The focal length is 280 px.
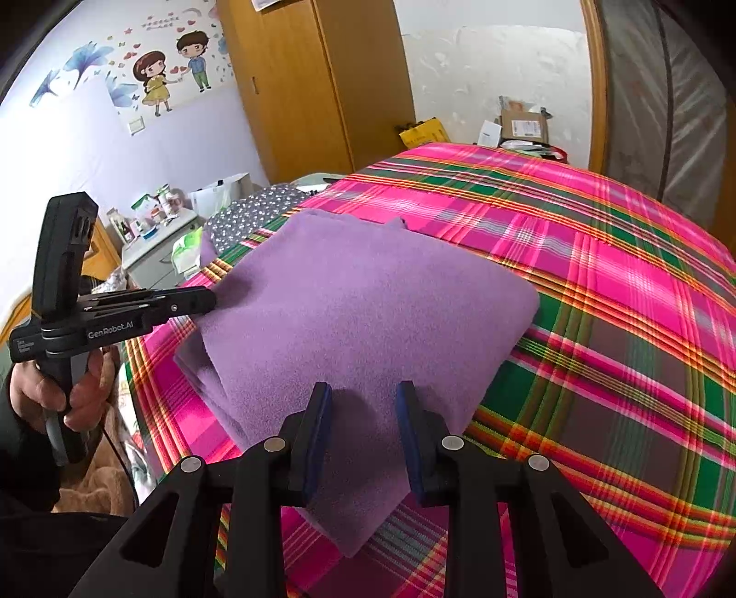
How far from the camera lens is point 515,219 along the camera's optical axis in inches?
10.91

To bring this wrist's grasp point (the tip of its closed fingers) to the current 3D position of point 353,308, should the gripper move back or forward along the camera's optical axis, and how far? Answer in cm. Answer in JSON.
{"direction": "forward", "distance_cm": 2.9}

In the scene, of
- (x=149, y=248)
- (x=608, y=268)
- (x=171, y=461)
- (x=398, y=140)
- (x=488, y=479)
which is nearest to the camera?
(x=488, y=479)

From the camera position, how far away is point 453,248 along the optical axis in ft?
0.564

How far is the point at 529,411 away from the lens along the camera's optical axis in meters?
0.138

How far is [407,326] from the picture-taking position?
0.144m

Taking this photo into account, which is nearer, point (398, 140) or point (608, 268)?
point (608, 268)

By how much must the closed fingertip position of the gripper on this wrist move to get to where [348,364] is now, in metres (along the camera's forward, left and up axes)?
(0.008, 0.010, 0.013)

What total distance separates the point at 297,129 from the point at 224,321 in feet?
4.155

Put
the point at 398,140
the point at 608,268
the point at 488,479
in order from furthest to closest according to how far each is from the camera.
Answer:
1. the point at 398,140
2. the point at 608,268
3. the point at 488,479

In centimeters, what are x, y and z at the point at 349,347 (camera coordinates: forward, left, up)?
(14.3, 0.9, -1.6)

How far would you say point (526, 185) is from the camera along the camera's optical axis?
34.6 centimetres

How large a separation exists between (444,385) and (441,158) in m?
0.492

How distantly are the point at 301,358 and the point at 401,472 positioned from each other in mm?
76

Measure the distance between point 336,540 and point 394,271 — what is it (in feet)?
0.481

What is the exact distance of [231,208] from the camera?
60.5 centimetres

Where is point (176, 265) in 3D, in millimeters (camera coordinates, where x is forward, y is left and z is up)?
(589, 479, 127)

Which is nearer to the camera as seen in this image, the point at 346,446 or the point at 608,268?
the point at 346,446

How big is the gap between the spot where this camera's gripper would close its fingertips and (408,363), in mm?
23

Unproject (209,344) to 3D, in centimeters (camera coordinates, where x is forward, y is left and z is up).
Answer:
(17.2, 10.8, -2.0)

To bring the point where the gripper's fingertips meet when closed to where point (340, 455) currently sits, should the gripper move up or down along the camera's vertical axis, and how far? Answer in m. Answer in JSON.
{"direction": "down", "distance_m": 0.022}

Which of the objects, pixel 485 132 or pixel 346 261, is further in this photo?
pixel 485 132

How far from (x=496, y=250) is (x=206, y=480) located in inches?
10.74

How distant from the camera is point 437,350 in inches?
5.29

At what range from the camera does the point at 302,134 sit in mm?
1091

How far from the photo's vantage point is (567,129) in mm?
800

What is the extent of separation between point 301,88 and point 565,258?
1.243 meters
